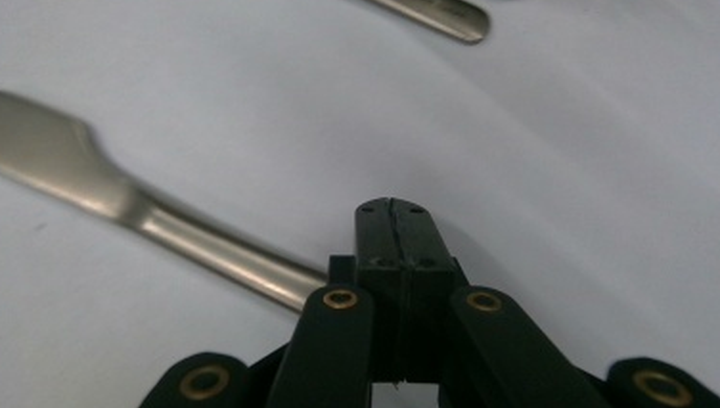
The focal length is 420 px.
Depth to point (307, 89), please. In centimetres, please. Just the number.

12.2

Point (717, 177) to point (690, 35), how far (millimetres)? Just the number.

47

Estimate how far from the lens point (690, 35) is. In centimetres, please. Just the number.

13.5

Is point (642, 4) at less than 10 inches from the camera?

Yes

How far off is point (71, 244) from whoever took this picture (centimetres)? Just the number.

10.7

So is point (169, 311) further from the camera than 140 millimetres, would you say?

No

